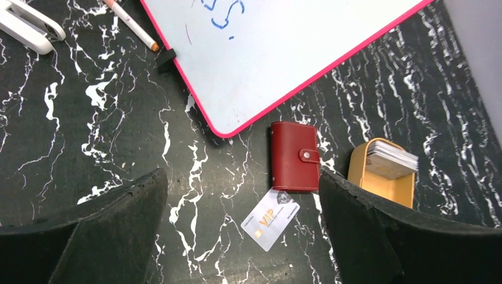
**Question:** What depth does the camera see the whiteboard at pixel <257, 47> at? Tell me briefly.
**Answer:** 310 mm.

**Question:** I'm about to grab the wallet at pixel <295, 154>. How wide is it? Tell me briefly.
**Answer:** It's about 77 mm across.

